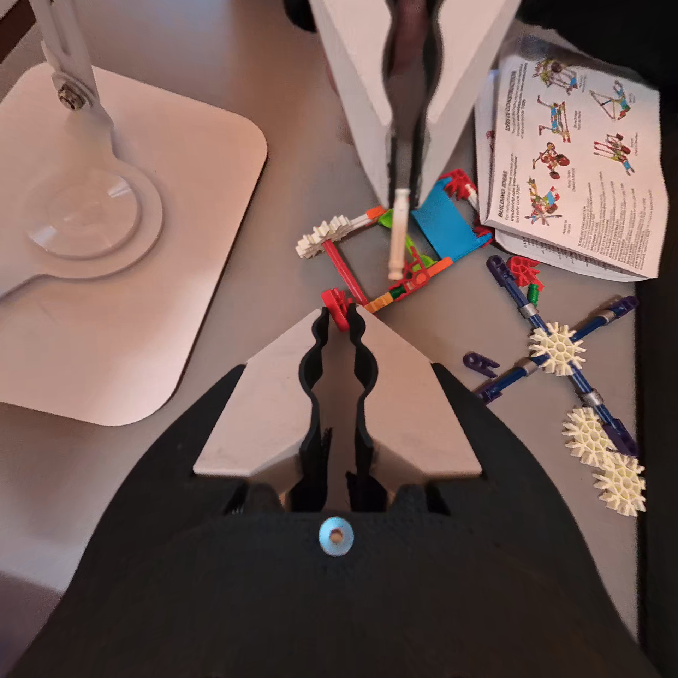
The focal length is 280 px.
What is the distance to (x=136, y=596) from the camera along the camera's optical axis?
4.3 centimetres

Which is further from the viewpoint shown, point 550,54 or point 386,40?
point 550,54

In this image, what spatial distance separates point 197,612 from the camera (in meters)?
0.04

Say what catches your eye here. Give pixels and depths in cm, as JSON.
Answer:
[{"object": "instruction booklet", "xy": [572, 165], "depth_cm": 22.3}, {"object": "white gear", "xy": [318, 239], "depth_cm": 18.1}, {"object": "red snowflake connector", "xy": [416, 273], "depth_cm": 18.4}, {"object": "purple clip", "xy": [477, 361], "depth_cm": 19.2}, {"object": "white rod", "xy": [398, 235], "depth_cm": 10.8}]

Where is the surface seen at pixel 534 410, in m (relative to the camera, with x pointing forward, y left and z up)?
(0.195, -0.134, -0.049)

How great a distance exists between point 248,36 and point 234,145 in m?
0.11

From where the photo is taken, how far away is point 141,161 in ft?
0.63

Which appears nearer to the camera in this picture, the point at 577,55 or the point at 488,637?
the point at 488,637

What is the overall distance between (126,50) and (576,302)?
0.39 metres

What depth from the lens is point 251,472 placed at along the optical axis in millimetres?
63

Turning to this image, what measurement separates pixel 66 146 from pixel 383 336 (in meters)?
0.24

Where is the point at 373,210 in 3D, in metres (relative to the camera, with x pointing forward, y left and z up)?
(0.198, -0.024, 0.090)

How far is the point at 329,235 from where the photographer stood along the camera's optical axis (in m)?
0.18

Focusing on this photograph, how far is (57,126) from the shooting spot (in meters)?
0.19

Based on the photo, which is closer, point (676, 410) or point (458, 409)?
point (458, 409)

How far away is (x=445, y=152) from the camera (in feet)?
0.32

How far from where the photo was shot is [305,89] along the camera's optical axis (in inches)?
9.08

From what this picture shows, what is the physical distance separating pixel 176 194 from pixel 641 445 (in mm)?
363
